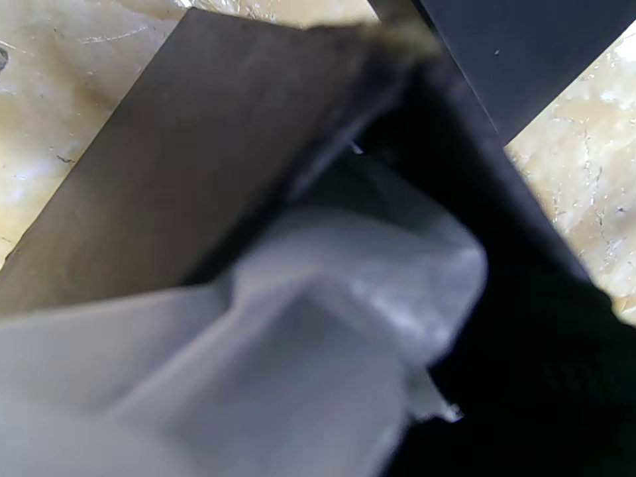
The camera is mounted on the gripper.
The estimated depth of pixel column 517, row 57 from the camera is 16.9 cm.
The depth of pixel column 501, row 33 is 16.0 cm.
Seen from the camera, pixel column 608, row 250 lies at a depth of 35.6 cm.
